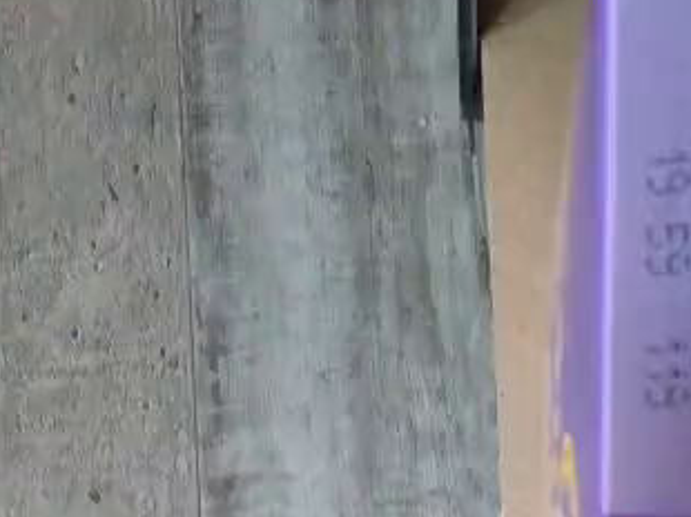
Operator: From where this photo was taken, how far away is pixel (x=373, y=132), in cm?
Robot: Depth: 40.5 cm.
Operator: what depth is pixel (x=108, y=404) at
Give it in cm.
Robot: Roughly 40.4 cm from the viewpoint.
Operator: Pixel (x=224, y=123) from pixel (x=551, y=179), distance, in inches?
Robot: roughly 4.8 in
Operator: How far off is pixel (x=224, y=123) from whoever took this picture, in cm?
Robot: Pixel (x=224, y=123) sits about 40.9 cm away.
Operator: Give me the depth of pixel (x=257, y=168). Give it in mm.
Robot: 407 mm or so.
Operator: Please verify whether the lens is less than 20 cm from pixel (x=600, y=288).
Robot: yes
